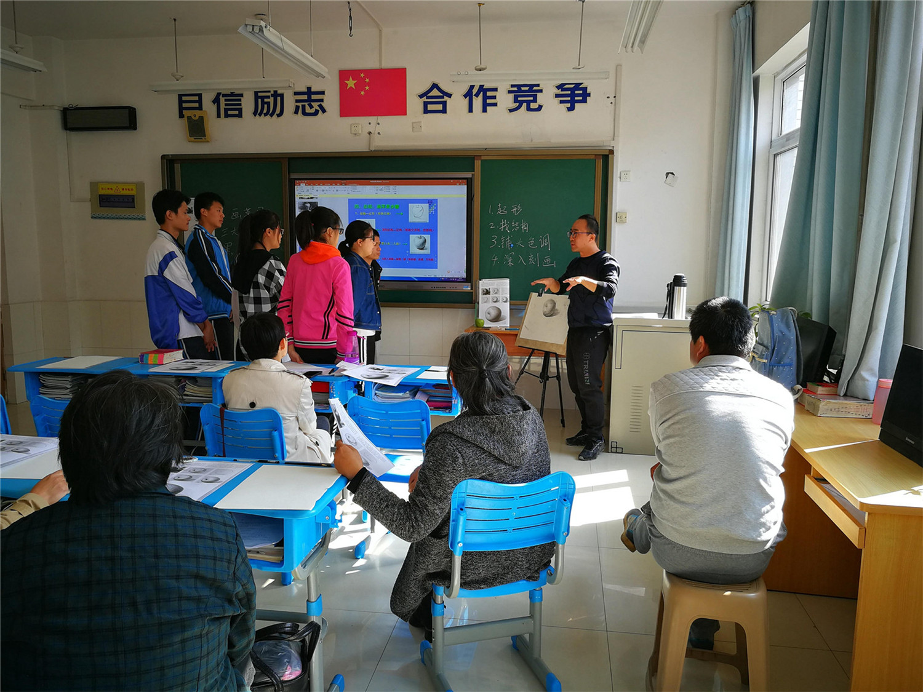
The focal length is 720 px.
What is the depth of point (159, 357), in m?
4.190
